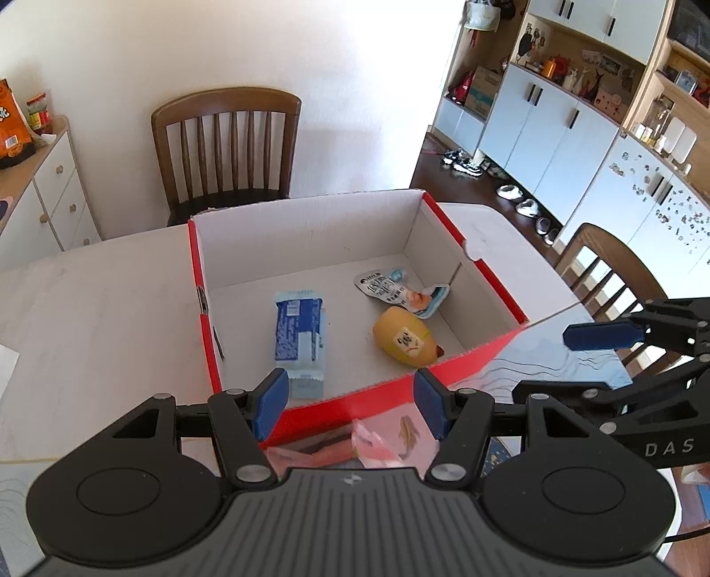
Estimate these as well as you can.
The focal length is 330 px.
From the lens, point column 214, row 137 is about 36 in away.
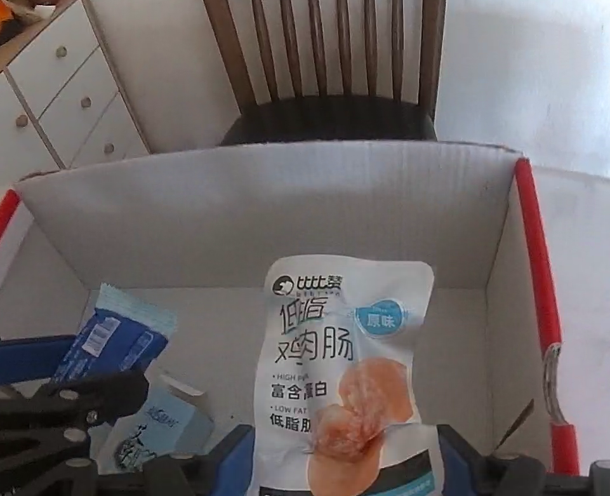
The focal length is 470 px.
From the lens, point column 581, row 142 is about 41 in away.
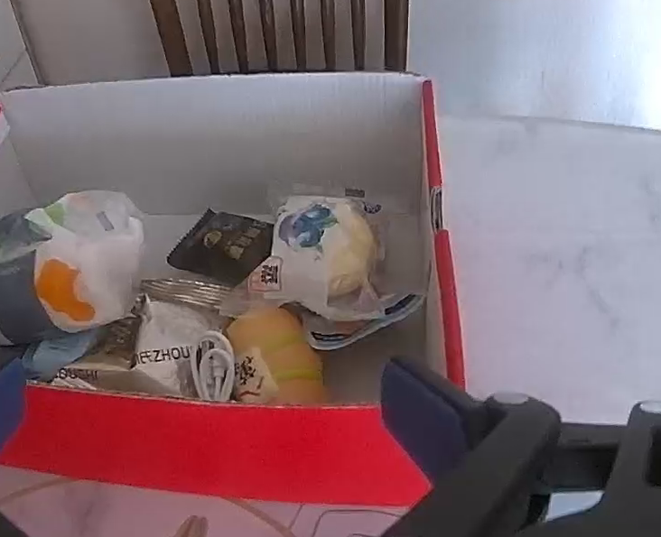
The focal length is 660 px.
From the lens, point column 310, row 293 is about 13 in away.
